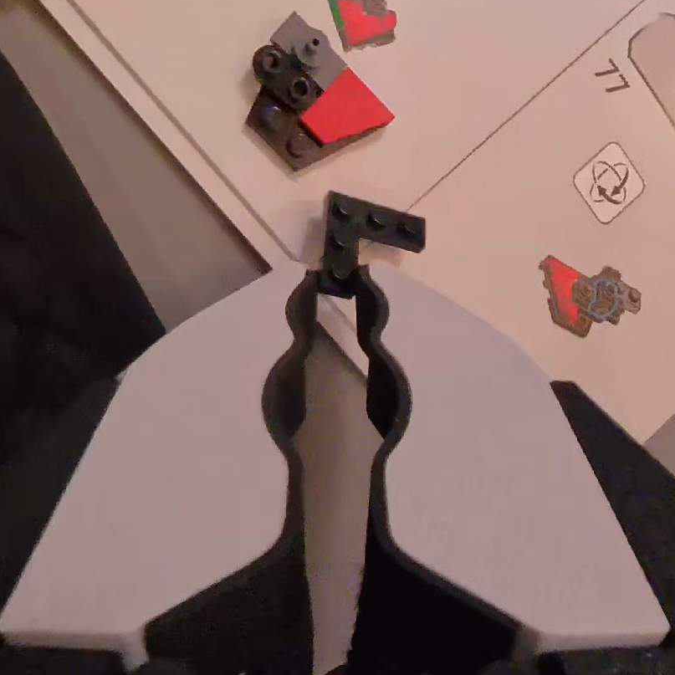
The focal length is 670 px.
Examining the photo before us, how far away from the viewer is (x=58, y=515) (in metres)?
0.076

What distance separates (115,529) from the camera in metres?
0.074

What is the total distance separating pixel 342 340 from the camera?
16.3 cm

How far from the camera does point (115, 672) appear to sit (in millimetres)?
63

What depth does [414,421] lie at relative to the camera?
8.8 cm

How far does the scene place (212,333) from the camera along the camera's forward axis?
104 mm

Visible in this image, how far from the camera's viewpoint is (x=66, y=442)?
0.085 metres

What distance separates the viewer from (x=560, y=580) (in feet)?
0.225

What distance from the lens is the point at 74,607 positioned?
0.220 feet
